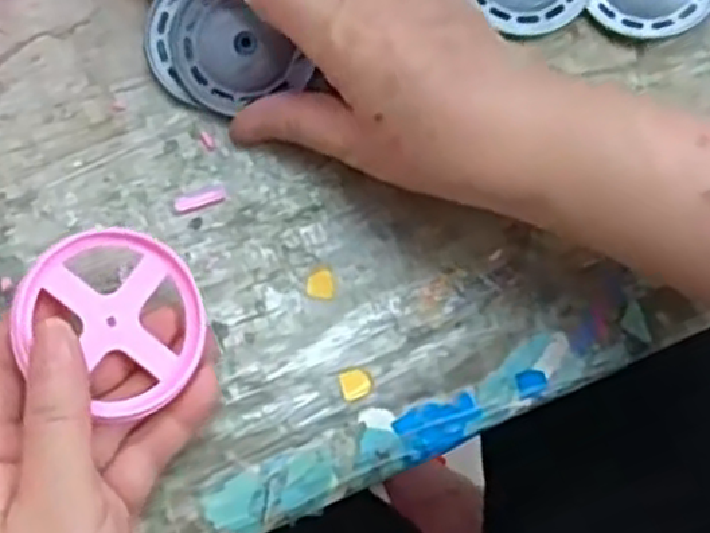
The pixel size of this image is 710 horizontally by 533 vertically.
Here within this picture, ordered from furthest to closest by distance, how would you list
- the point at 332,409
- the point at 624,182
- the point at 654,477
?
the point at 654,477, the point at 332,409, the point at 624,182

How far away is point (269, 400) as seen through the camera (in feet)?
1.176

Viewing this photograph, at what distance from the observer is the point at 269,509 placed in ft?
1.159

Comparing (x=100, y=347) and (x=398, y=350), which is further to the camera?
(x=398, y=350)

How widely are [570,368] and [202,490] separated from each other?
14.4cm

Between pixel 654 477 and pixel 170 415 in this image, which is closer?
pixel 170 415

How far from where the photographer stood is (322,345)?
366mm

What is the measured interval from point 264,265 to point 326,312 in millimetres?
30

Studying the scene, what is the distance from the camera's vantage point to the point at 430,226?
1.251 ft

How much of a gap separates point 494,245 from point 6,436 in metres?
0.193

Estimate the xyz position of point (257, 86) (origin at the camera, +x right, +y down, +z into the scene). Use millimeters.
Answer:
(-39, -72, 378)

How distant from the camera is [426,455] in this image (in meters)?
0.368

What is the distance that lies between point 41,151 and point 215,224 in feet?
0.249

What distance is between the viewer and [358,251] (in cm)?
37.8

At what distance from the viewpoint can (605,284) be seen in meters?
0.383

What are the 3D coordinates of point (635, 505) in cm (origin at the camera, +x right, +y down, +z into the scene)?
(10.8, 9.1, 40.3)

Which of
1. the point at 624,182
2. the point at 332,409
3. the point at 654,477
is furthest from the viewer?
the point at 654,477

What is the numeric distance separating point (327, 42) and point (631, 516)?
22.2cm

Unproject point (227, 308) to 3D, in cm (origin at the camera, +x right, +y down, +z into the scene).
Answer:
(-4.8, 1.6, 36.4)

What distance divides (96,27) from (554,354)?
225 mm

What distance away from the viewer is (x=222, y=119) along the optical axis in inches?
14.99

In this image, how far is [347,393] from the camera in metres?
0.361

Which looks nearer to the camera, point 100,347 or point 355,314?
point 100,347
